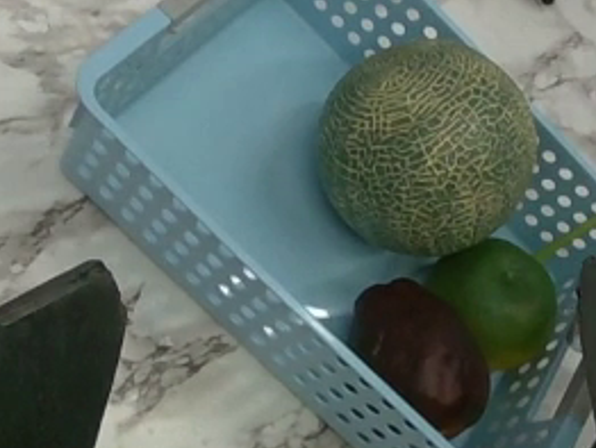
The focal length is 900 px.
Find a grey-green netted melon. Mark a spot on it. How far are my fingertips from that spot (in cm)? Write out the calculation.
Where the fingertips would meet: at (347, 277), depth ≈ 14.9 cm
Grey-green netted melon: at (431, 142), depth ≈ 44.0 cm
Forward = object depth − fingertip depth = 44.0 − 14.9 = 29.1 cm
Right of the fingertips ≈ 2.7 cm
Down from the fingertips ≈ -3.1 cm
Distance = √(forward² + right² + down²) = √(29.1² + 2.7² + (-3.1)²) = 29.4 cm
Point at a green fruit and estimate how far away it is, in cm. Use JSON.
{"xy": [497, 285], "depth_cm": 49.4}
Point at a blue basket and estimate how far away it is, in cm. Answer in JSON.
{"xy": [192, 144], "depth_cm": 49.3}
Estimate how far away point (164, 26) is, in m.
0.420
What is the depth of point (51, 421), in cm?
11.6
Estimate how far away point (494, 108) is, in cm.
45.6
